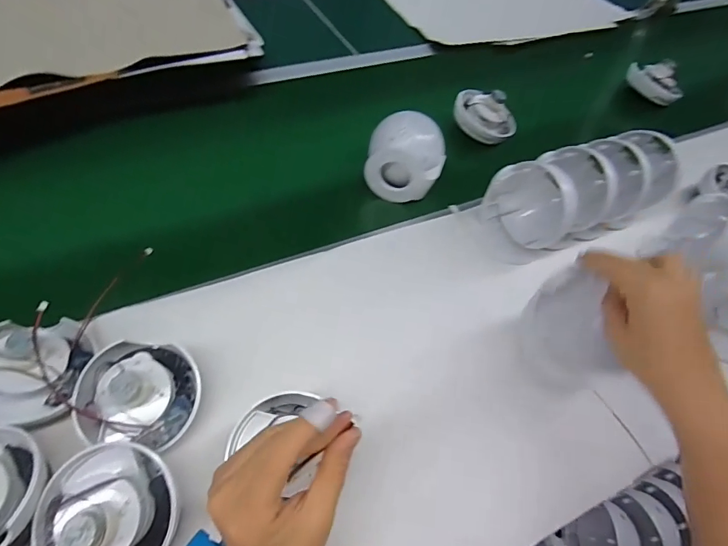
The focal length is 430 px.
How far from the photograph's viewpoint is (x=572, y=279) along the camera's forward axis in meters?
0.430

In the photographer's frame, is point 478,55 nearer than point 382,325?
No

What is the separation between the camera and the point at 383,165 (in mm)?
602

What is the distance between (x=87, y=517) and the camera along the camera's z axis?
29.9cm

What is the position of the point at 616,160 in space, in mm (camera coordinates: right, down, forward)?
(329, -146, 559)

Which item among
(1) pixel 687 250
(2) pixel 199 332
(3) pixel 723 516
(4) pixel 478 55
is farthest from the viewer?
(4) pixel 478 55

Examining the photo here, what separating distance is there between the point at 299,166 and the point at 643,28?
100.7 cm

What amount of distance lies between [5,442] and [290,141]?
656 mm

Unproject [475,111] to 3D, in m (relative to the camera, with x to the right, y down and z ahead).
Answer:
(0.184, -0.268, 0.709)

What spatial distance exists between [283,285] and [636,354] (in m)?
0.422

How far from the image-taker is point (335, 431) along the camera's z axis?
0.264 meters

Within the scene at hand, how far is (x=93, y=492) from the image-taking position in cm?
32.3

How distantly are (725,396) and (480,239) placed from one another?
13.67 inches

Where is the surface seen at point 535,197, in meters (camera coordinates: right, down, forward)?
(0.233, -0.103, 0.583)

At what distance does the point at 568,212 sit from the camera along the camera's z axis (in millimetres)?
508

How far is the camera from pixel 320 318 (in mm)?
623

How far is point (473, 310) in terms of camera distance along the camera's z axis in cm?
61.3

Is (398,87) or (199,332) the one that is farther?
(398,87)

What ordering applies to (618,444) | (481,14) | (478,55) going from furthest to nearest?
(481,14) > (478,55) > (618,444)

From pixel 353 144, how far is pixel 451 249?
0.376 metres

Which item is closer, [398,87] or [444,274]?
[444,274]

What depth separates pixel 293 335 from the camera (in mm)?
607

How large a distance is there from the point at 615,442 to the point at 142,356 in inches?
19.01
